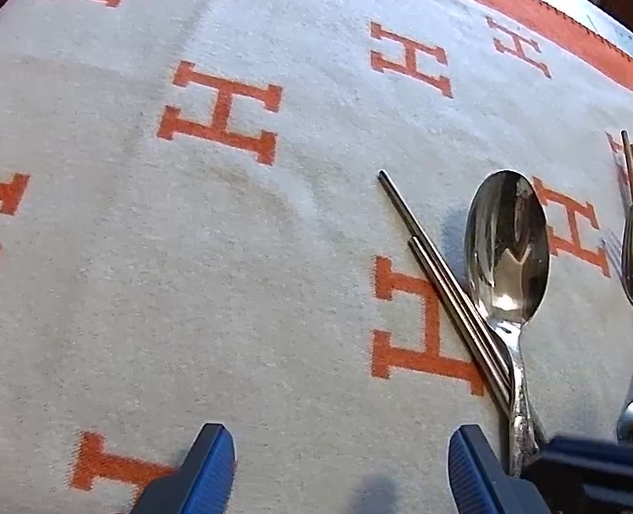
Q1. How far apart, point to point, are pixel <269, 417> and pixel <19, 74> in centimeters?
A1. Going straight from pixel <269, 417> to pixel <19, 74> covers 17.2 centimeters.

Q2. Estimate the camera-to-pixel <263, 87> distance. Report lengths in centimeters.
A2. In this image, the depth of pixel <263, 87> is roughly 19.8 centimeters.

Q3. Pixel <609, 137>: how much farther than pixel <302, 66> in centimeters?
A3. Measured from the camera, pixel <609, 137> sits behind pixel <302, 66> by 7.1 centimeters.

